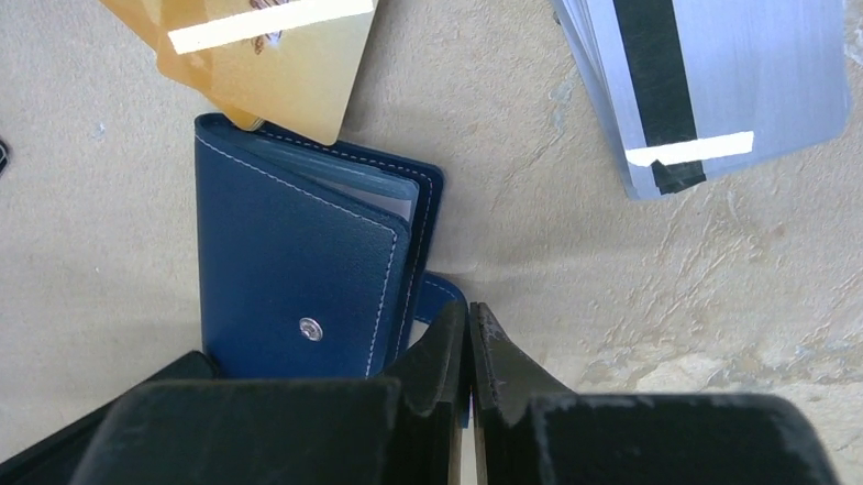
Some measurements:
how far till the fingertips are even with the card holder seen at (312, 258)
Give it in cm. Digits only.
0.9
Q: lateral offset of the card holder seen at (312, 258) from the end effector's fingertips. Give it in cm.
left: 4.6
